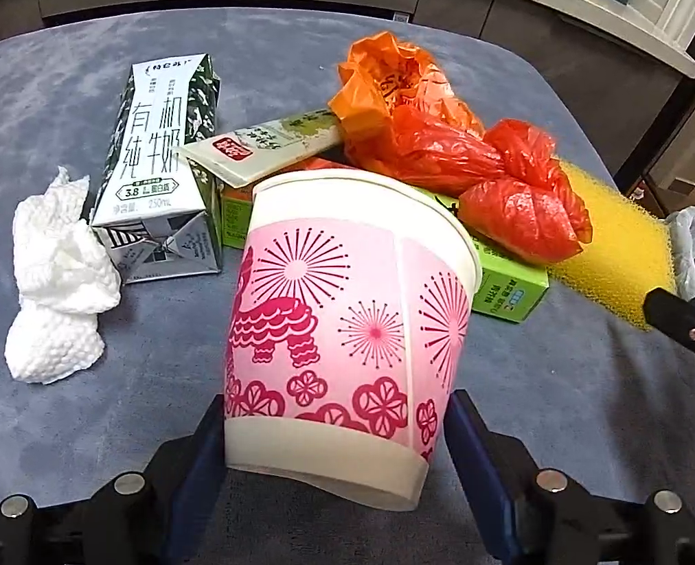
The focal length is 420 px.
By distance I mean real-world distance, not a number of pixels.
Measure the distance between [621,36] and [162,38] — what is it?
73.2 centimetres

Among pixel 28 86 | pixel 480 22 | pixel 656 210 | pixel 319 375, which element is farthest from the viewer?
pixel 656 210

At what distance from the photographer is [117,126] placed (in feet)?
0.531

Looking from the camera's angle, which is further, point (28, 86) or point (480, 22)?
point (480, 22)

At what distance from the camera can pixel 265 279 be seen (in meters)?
0.099

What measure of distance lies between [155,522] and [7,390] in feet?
0.418

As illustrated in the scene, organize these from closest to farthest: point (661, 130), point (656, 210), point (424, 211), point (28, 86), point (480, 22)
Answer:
point (424, 211), point (28, 86), point (480, 22), point (661, 130), point (656, 210)

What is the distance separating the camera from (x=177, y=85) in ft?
0.580

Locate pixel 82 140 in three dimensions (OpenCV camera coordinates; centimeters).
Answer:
(-16.6, -9.0, 21.7)

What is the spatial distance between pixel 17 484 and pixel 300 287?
0.466ft

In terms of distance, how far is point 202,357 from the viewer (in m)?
0.158

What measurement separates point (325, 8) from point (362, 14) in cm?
5.7

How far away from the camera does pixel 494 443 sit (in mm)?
85

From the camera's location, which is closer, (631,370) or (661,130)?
(631,370)

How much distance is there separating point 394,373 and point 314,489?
0.074 metres

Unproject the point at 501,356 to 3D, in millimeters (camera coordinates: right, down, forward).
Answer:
(69, 33, 179)

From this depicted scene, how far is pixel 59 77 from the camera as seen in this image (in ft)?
0.844

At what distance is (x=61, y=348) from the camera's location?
5.24 inches

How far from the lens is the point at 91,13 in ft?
1.491

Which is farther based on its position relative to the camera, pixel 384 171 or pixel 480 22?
pixel 480 22

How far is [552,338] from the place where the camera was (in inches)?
7.43

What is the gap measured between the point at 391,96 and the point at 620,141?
2.860 ft

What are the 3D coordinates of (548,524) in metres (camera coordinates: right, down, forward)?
(0.037, 0.044, 0.062)
